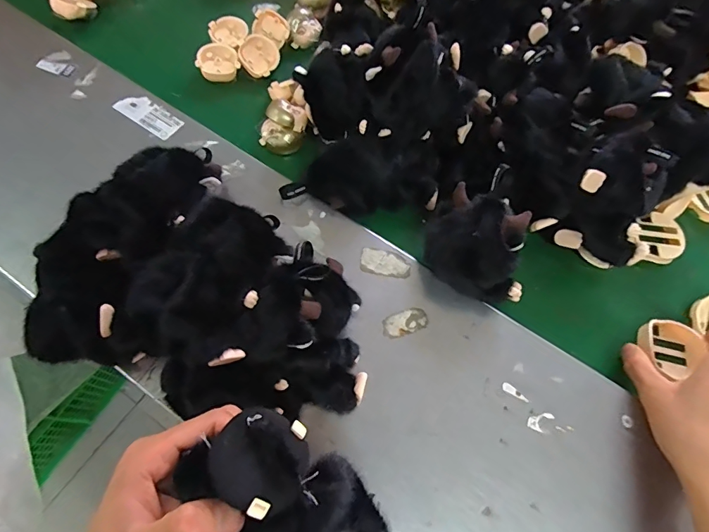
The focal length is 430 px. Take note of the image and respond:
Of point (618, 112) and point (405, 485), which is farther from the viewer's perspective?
point (618, 112)

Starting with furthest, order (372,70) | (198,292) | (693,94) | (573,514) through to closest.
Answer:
(693,94) > (372,70) > (573,514) > (198,292)

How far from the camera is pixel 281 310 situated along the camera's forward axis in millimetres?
311

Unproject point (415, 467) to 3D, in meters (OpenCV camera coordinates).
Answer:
(0.049, 0.162, 0.347)

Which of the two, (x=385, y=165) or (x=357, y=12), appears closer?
(x=385, y=165)

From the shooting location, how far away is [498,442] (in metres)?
0.36

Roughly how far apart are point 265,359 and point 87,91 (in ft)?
1.33

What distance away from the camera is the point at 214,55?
524mm

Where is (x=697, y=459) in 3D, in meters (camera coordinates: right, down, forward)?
(0.244, 0.138, 0.313)

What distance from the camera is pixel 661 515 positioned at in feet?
1.15

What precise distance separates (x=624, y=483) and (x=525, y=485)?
0.08 m

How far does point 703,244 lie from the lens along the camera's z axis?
475mm

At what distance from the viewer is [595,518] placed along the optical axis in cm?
34.1

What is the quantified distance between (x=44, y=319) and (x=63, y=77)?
1.055 feet

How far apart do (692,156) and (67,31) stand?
2.416 ft

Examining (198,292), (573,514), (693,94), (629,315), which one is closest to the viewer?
(198,292)

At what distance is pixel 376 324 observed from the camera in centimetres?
38.9

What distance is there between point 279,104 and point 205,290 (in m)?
0.26

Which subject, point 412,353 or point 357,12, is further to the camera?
point 357,12

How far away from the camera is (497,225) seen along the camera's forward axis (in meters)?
0.38

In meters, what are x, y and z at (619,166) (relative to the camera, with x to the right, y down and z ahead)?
(0.243, -0.091, 0.402)

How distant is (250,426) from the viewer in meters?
0.23

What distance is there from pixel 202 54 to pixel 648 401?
587 mm
